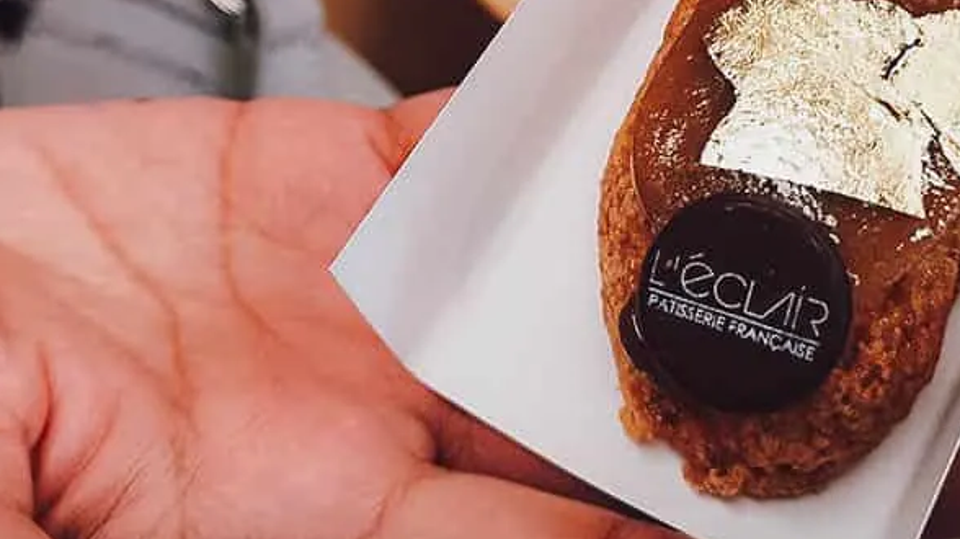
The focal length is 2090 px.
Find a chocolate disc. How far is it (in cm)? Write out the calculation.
Location: (738, 304)
Opposite edges: (626, 347), (843, 267)
Size in the image = sqrt((843 - 626)^2 + (347 - 267)^2) = 231 px
Actual size: about 2.5 cm
Depth = focal length * actual size / size in the image = 2090 * 2.5 / 231 = 22.6 cm
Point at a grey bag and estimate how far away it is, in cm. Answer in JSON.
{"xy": [141, 33], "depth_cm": 31.7}
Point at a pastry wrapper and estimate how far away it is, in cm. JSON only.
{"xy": [608, 20], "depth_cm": 27.2}
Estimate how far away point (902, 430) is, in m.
0.242
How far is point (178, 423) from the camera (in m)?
0.228
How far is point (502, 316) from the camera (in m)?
0.255
